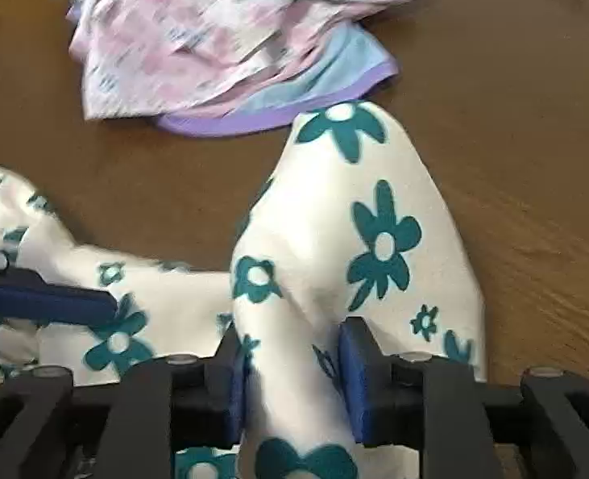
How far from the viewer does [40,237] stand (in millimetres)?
262

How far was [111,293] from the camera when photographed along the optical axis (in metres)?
0.23

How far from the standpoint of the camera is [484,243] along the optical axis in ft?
0.95

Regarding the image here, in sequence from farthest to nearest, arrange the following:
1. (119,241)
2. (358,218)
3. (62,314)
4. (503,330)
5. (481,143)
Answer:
(481,143), (119,241), (503,330), (62,314), (358,218)

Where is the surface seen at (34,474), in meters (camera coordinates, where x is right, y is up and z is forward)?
(-0.033, -0.030, 0.067)

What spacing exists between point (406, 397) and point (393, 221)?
7.3 centimetres

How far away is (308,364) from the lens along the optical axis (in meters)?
0.13

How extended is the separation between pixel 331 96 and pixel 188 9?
4.20 inches

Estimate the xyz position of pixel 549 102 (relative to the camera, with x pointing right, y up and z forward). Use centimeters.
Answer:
(16.7, 8.7, 36.1)

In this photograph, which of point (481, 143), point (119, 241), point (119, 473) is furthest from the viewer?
point (481, 143)

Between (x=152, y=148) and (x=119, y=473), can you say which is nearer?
(x=119, y=473)

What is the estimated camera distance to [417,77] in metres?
0.38

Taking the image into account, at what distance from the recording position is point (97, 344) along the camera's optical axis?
232 millimetres

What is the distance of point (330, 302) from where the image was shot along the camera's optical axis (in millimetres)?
147

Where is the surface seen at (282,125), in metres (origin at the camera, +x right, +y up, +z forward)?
(-0.007, 0.068, 0.353)

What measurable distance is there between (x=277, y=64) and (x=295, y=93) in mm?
24

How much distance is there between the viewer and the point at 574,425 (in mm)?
72

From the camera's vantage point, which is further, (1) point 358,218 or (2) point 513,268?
(2) point 513,268

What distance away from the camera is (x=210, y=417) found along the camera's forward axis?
9.4 centimetres

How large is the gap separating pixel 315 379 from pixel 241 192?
20.3 cm

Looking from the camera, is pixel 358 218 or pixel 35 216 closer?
pixel 358 218

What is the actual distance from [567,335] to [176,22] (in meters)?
0.29

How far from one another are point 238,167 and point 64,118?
132 mm
